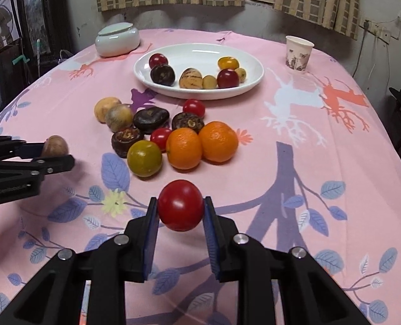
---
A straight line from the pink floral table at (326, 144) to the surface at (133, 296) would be 30.5cm long.
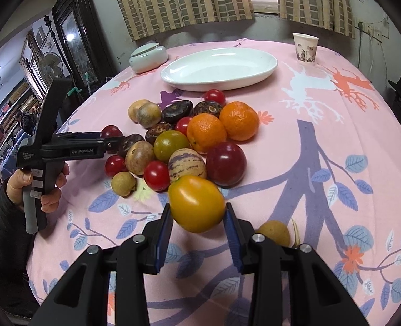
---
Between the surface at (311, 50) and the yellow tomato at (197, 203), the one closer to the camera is the yellow tomato at (197, 203).
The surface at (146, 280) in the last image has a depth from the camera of 11.0cm.
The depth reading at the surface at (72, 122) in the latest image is 36.0cm.
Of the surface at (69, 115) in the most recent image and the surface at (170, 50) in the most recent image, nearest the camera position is the surface at (170, 50) in the most recent image.
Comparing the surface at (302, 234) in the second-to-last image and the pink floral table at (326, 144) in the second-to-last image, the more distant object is the pink floral table at (326, 144) in the second-to-last image.
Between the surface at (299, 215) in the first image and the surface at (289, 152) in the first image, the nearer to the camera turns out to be the surface at (299, 215) in the first image.
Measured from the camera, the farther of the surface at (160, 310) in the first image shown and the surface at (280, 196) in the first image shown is the surface at (280, 196) in the first image shown.
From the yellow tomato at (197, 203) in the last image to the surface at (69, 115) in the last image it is 211.0cm.
